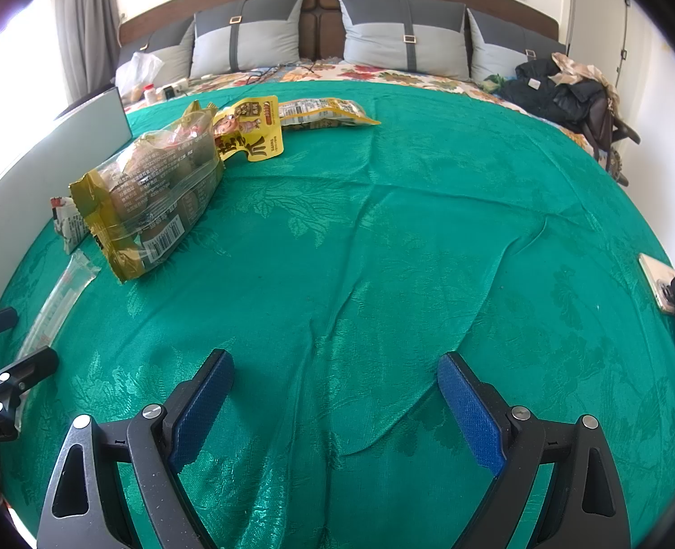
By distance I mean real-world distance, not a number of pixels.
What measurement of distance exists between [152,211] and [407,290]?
0.485 ft

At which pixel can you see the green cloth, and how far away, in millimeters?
(379, 232), 165 millimeters

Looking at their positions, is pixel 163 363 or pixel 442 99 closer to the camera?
pixel 163 363

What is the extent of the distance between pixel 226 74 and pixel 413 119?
3.665 ft

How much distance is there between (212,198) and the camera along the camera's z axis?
191 mm

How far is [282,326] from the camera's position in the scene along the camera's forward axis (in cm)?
12.7

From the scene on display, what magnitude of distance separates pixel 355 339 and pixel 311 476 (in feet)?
0.207

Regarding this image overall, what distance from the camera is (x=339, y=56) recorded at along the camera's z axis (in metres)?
0.992

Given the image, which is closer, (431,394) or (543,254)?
(431,394)

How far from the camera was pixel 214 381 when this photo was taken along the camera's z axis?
3.47 inches

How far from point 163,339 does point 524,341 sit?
0.614ft

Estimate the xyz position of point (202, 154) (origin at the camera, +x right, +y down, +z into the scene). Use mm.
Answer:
(-88, -79, 153)

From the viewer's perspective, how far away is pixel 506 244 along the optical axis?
0.161 metres

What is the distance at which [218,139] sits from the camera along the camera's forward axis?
0.208m

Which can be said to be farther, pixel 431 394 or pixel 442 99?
pixel 442 99

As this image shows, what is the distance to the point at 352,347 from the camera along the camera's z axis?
4.72 inches

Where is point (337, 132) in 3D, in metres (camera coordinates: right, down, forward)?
(0.001, -0.146, 0.260)

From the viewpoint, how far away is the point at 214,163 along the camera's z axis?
0.565ft

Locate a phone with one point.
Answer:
[659, 281]
